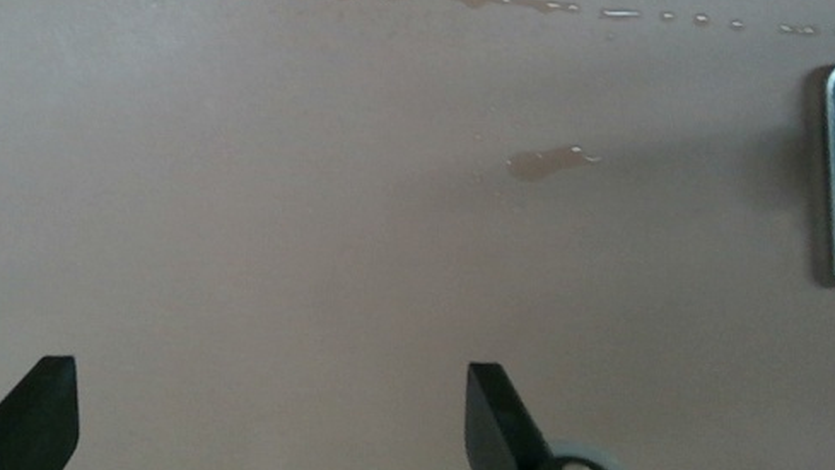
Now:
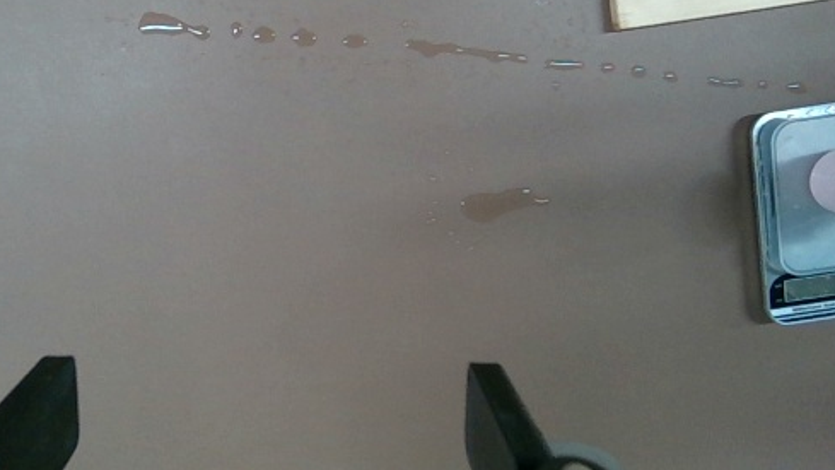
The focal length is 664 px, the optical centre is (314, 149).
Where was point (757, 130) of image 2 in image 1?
[833, 82]
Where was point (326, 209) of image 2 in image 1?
[366, 169]
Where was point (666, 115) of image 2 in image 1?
[731, 67]
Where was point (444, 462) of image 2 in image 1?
hidden
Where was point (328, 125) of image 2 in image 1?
[368, 82]
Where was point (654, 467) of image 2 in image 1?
[708, 434]
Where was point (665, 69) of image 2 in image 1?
[730, 17]
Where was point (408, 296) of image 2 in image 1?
[452, 258]
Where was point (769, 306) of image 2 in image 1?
out of view
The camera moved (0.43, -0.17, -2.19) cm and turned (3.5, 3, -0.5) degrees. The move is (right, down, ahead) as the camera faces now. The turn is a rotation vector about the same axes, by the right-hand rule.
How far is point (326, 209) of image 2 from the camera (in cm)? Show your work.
In image 1: (366, 169)
Lens distortion: small
Without the rotation = (366, 169) rotated by (-3.5, -3, 0.5) degrees = (331, 210)
Parallax in x = 331 - 326 = 5 px, too small to triangulate
Estimated depth ~ 62.3 cm
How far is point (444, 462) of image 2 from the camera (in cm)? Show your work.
In image 1: hidden, so can't triangulate
Estimated depth ~ 65.0 cm
